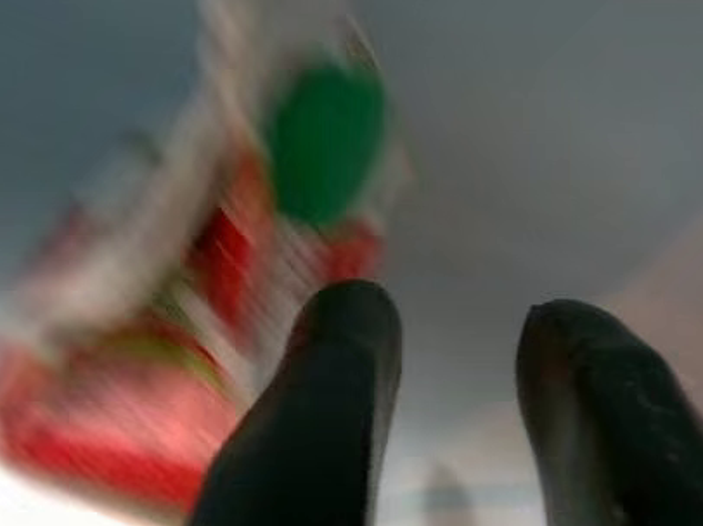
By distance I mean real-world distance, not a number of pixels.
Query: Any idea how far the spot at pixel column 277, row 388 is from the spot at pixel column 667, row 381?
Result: 40 millimetres.
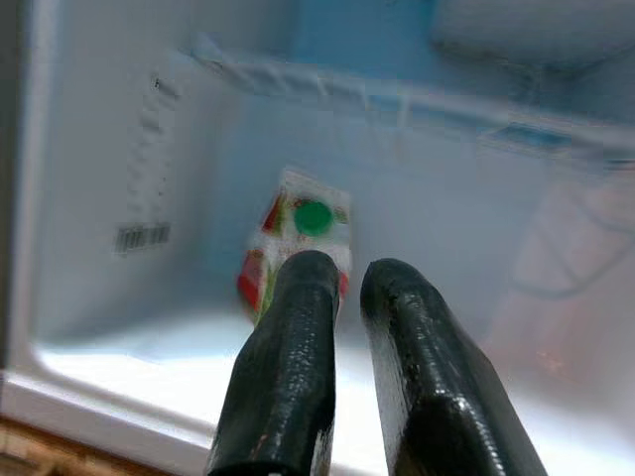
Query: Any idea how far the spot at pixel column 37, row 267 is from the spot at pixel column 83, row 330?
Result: 47 millimetres.
